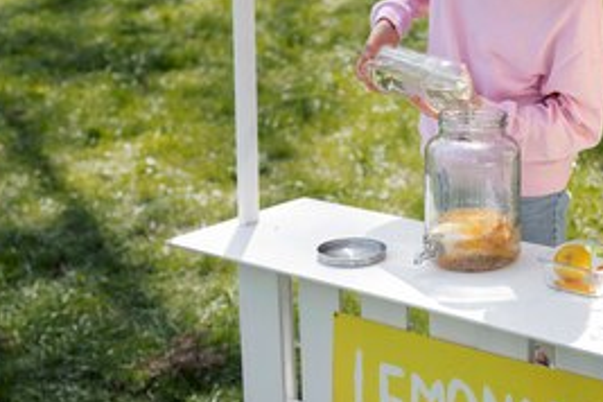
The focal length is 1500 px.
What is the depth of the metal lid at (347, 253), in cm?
291.8
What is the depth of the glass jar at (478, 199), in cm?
283.2
